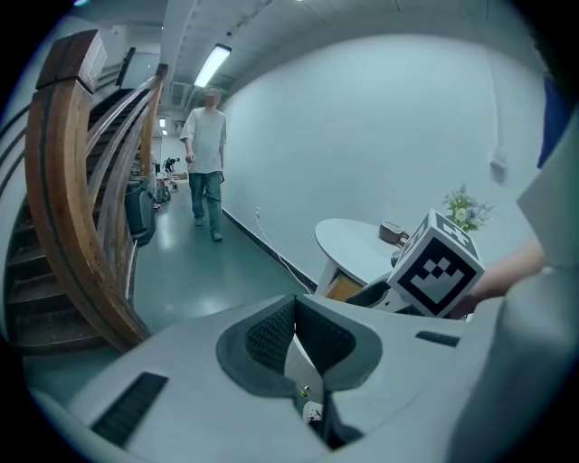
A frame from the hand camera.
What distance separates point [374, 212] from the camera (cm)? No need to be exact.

74

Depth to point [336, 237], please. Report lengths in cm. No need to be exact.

43

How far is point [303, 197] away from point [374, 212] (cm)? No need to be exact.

55

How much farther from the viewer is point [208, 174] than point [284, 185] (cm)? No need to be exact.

23

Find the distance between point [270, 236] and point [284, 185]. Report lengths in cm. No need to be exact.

57

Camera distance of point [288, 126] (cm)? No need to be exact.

107

